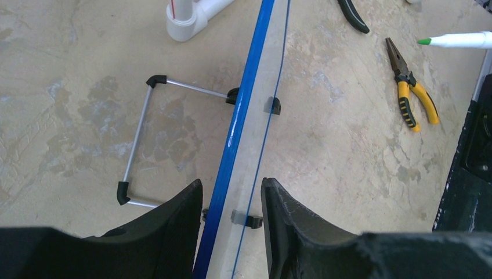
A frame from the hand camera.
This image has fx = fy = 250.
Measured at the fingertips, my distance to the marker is sixteen centimetres.
